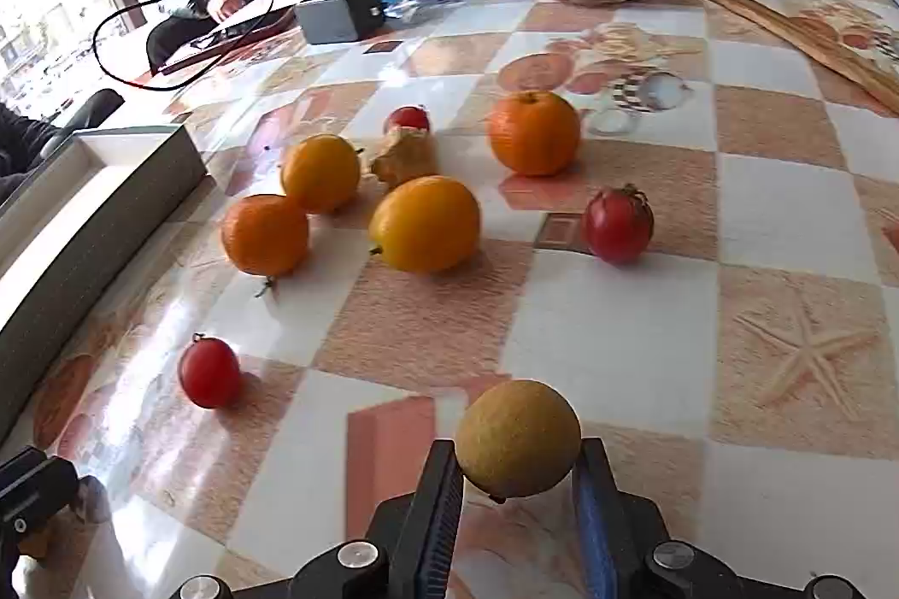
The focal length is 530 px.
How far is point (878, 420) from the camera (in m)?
0.123
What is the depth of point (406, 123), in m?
0.219
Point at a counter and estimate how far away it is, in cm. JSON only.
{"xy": [795, 249], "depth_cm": 16.6}
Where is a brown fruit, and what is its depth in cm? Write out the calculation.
Position in the image: (519, 438)
Endpoints: (457, 458), (577, 418)
Size in the image = √((577 − 457)² + (458 − 418)²) = 126 px
Physical size ≈ 2.6 cm
Distance from the camera = focal length × physical size / size in the image = 530 × 2.6 / 126 = 10.9 cm
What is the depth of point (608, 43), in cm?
28.2
